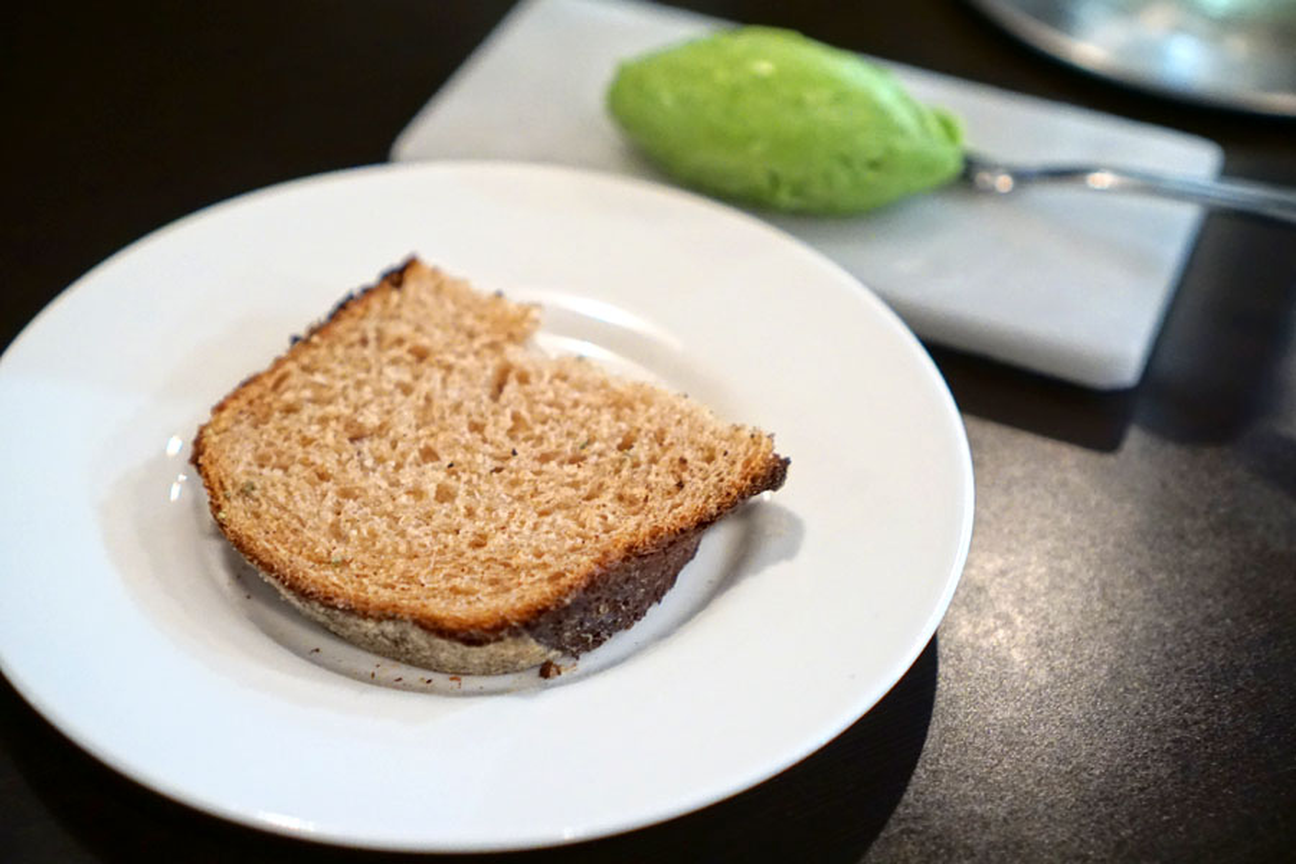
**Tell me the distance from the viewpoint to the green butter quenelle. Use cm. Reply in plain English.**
That's 37.0 cm.

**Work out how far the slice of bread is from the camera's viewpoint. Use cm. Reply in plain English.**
About 30.6 cm.

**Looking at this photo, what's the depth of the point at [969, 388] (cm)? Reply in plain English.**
35.9 cm.

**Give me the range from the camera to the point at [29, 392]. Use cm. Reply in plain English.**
I'd say 31.2 cm.

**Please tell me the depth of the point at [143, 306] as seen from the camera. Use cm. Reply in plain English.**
Close to 33.4 cm.

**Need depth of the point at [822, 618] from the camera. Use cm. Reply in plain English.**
About 28.5 cm.

